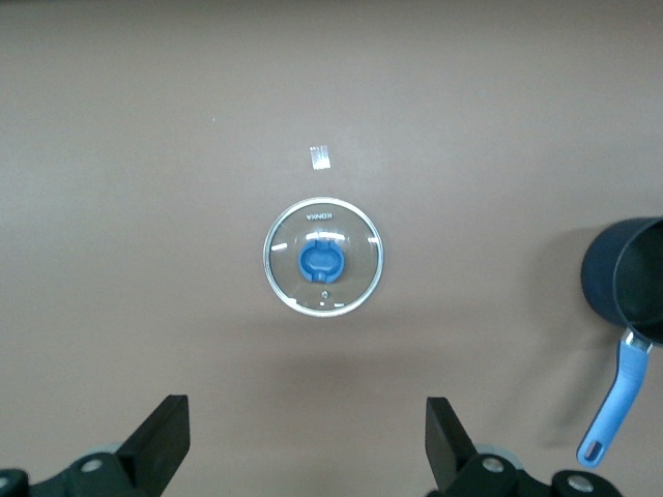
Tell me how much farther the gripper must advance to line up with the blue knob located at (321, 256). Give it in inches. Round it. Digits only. 15
